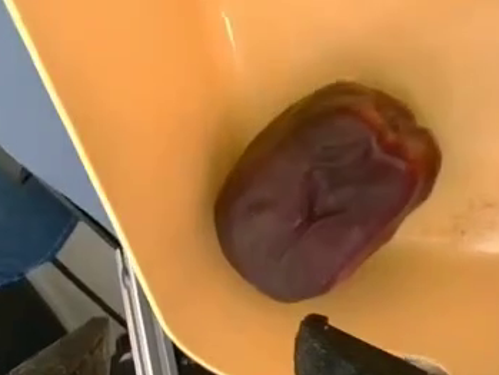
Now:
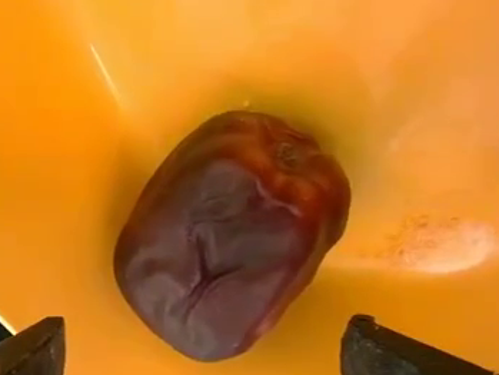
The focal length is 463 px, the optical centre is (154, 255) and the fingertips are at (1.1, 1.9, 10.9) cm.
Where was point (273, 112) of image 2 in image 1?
[376, 87]
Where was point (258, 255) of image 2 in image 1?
[362, 201]
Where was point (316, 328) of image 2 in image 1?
[371, 292]
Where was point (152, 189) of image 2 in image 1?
[270, 139]
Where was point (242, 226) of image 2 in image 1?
[353, 174]
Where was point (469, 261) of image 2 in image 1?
out of view
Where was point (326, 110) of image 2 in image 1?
[417, 94]
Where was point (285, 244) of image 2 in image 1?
[385, 195]
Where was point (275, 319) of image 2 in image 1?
[357, 268]
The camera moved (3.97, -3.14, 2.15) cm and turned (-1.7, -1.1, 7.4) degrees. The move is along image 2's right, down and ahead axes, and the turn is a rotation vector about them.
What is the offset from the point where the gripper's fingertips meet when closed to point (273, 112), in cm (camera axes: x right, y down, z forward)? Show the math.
In image 1: (376, 87)
Lens distortion: small
Corrected for the turn = (376, 87) rotated by (1.7, 1.1, -7.4) degrees = (365, 41)
Shift in x = 365 − 273 = 92 px
Pixels from centre = 365 − 154 = 211 px
Depth = (focal length × move right − pixels from centre × move ahead) ÷ shift = (463 × 3.97 − 211 × 2.15) ÷ 92 = (1838.11 − 453.65) ÷ 92 = 1384.46 ÷ 92 = 15.0 cm
Right of the camera = (x − centre x) × depth ÷ focal length = (273 − 154) × 15.0 ÷ 463 = 3.9 cm
Down from the camera = (y − centre y) × depth ÷ focal length = (112 − 255) × 15.0 ÷ 463 = -4.6 cm
From the fingertips = (right, down, depth) − fingertips = (3.9, -4.6, 15.0) − (1.1, 1.9, 10.9) = (2.8, -6.5, 4.1) cm
Between the fingers? no
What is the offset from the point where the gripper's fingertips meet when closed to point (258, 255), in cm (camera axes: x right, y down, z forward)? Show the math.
In image 1: (362, 201)
Lens distortion: small
Corrected for the turn = (362, 201) rotated by (1.7, 1.1, -7.4) degrees = (364, 159)
Shift in x = 364 − 258 = 106 px
Pixels from centre = 364 − 154 = 210 px
Depth = (focal length × move right − pixels from centre × move ahead) ÷ shift = (463 × 3.97 − 210 × 2.15) ÷ 106 = (1838.11 − 451.5) ÷ 106 = 1386.61 ÷ 106 = 13.1 cm
Right of the camera = (x − centre x) × depth ÷ focal length = (258 − 154) × 13.1 ÷ 463 = 2.9 cm
Down from the camera = (y − centre y) × depth ÷ focal length = (255 − 255) × 13.1 ÷ 463 = 0.0 cm
From the fingertips = (right, down, depth) − fingertips = (2.9, 0.0, 13.1) − (1.1, 1.9, 10.9) = (1.8, -1.9, 2.2) cm
Between the fingers? no
